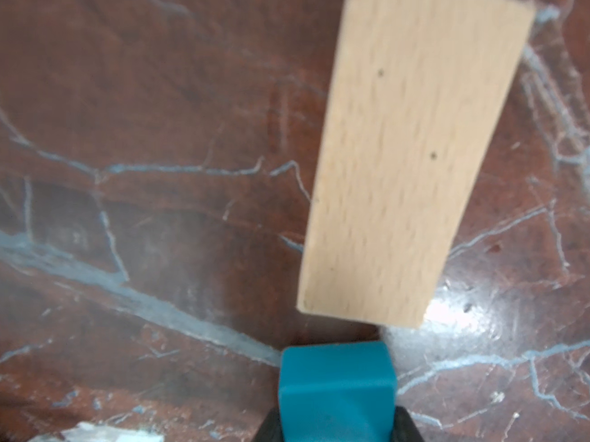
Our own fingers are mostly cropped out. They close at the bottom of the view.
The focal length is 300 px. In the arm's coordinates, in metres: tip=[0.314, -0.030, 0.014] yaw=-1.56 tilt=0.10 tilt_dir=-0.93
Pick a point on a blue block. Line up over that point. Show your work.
Blue block: at (338, 381)
Spot straight below the gripper: (338, 423)
Offset right in the image ≈ -0.001 m
Offset up in the image ≈ 0.026 m
Image right, in the arm's axes = (cos(yaw), sin(yaw)) = (cos(-1.56), sin(-1.56)) = (0.011, -1.000)
Image up, in the arm's axes = (-sin(yaw), cos(yaw)) = (1.000, 0.011)
Move = offset right * image right + offset up * image up = -0.001 * (0.011, -1.000) + 0.026 * (1.000, 0.011) = (0.026, 0.001) m
Goal = tip + move = (0.314, -0.030) + (0.026, 0.001) = (0.340, -0.029) m
Distance to move = sqrt(0.026^2 + 0.001^2) = 0.026 m
Lined up before moving (within 0.02 m)? 0.026 >= 0.02, so no
